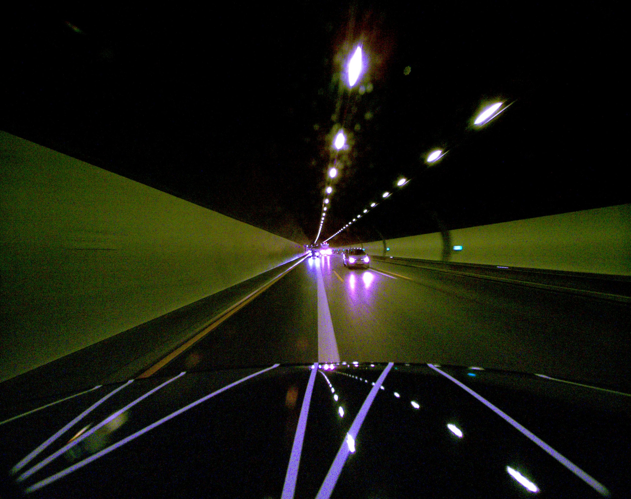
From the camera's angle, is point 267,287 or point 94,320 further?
point 267,287

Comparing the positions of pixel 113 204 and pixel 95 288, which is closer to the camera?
pixel 95 288

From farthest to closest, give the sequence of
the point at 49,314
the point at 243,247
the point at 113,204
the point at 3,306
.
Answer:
the point at 243,247, the point at 113,204, the point at 49,314, the point at 3,306

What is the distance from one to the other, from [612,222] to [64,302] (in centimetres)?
1788

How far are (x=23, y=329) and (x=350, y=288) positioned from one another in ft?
26.2

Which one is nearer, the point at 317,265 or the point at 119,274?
the point at 119,274

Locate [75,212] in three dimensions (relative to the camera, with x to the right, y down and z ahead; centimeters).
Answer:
(-393, -65, 361)

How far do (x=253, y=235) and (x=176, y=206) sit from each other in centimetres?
745

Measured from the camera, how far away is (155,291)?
5.25 metres

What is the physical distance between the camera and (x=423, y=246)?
26.8 metres

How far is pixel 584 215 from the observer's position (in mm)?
10494

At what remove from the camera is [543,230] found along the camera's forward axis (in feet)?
41.1

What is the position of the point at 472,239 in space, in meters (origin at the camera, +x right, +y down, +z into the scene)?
(12.91, -1.07, 18.42)

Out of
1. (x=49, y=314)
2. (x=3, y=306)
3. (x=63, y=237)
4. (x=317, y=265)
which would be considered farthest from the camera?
(x=317, y=265)

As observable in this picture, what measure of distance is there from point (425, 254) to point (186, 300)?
25979 mm

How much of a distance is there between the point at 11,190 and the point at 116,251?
1.71m

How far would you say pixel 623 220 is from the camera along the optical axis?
9.24 m

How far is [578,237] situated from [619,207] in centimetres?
201

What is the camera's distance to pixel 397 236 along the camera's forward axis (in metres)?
34.6

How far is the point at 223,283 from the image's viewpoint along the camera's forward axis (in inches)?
344

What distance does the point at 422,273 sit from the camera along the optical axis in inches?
504

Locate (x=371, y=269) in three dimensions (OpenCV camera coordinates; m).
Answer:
(4.05, 1.25, 16.31)

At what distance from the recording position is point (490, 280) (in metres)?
9.47
